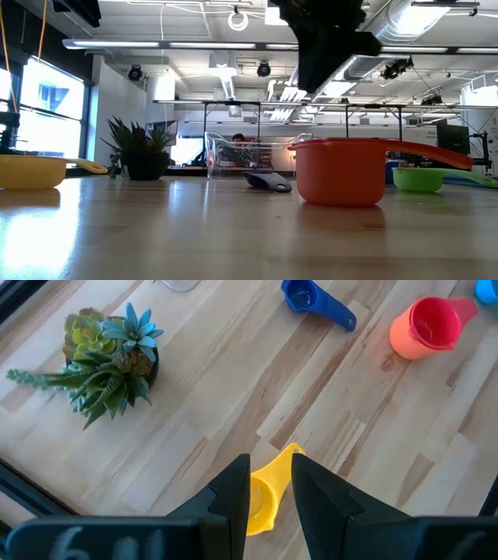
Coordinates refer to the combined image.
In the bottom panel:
Operator: What gripper opening do I need for the red cup at <432, 323> in cm?
Robot: 9 cm
